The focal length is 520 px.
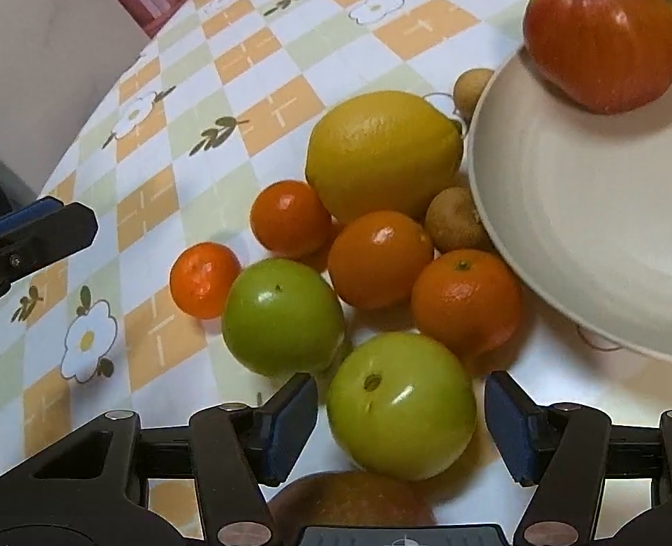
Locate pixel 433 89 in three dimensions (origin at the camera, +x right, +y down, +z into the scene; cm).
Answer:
(5.1, -9.8, 26.3)

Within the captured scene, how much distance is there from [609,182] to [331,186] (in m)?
0.111

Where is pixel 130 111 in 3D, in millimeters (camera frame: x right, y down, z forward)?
(-193, -146, 441)

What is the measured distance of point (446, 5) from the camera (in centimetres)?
30.4

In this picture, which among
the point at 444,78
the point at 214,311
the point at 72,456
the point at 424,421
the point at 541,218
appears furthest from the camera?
the point at 444,78

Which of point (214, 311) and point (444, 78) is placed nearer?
point (214, 311)

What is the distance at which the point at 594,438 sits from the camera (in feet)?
0.254

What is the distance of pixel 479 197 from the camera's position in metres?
0.179

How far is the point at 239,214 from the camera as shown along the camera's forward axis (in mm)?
284

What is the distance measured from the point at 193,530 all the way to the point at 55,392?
15.4 centimetres

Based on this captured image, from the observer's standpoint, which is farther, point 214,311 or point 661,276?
point 214,311

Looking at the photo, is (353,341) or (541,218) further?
(353,341)

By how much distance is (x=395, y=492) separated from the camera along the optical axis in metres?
0.127

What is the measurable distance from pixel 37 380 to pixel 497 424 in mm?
312

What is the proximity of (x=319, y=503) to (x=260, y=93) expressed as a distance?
289 millimetres

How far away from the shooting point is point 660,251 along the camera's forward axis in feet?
0.523

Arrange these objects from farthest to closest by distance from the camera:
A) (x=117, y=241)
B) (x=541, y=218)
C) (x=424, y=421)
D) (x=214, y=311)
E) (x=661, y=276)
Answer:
(x=117, y=241) → (x=214, y=311) → (x=541, y=218) → (x=661, y=276) → (x=424, y=421)

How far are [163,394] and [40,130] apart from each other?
1.168 m

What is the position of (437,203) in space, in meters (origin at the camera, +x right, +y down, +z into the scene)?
(0.038, -0.026, 0.191)

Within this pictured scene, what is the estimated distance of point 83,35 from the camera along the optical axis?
985 millimetres

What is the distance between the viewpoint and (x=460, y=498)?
0.156 meters

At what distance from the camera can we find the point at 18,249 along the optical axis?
0.168 metres

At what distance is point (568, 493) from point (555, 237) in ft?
0.442
